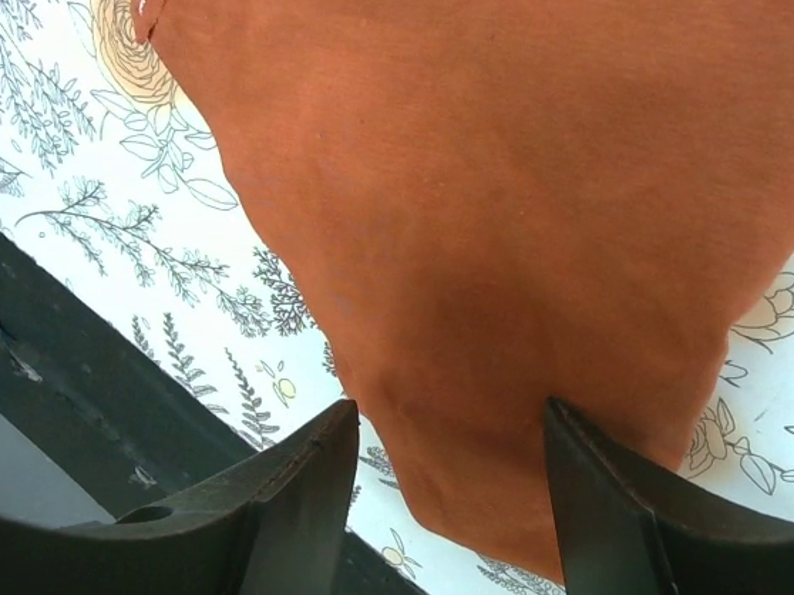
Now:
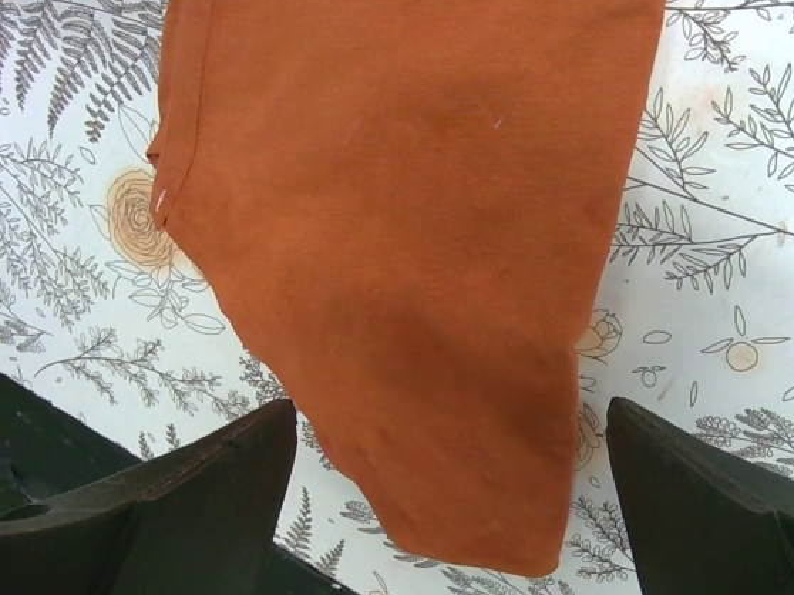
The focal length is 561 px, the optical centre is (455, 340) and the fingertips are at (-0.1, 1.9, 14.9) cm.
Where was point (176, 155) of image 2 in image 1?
out of view
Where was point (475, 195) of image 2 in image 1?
[627, 58]
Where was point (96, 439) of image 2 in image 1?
[86, 311]
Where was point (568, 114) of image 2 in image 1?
out of view
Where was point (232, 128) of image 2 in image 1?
out of view
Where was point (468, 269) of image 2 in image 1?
[591, 177]
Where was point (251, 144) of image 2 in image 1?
out of view
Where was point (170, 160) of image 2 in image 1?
out of view
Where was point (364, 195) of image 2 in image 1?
[448, 33]
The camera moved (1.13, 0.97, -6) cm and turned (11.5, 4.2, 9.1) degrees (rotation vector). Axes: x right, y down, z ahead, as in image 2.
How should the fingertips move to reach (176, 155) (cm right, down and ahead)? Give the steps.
Match in image 1: out of view, so can't triangulate
Depth ≈ 20.2 cm
Right of the camera ≈ -10.2 cm
Down from the camera ≈ -6.8 cm
From the fingertips = (right, down, depth) - fingertips = (-10.2, -6.8, 20.2) - (-0.1, 1.9, 14.9) = (-10.1, -8.7, 5.3) cm
Between the fingers? no
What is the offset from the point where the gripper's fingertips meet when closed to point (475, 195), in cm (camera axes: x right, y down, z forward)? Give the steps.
Match in image 1: (627, 58)
Lens distortion: small
Corrected for the turn = (627, 58) rotated by (-11.5, -4.2, -9.1) degrees = (538, 173)
Parallax in x = 538 - 475 = 63 px
Pixels from centre = 538 - 455 = 83 px
Depth = (focal length · move right - pixels from centre · move ahead) / parallax = (561 · 1.13 - 83 · (-6)) / 63 = (633.93 - (-498)) / 63 = 1131.93 / 63 = 18.0 cm
Right of the camera = (x - centre x) · depth / focal length = (475 - 455) · 18.0 / 561 = 0.6 cm
Down from the camera = (y - centre y) · depth / focal length = (195 - 340) · 18.0 / 561 = -4.7 cm
From the fingertips = (right, down, depth) - fingertips = (0.6, -4.7, 18.0) - (-0.1, 1.9, 14.9) = (0.7, -6.6, 3.1) cm
Between the fingers? no
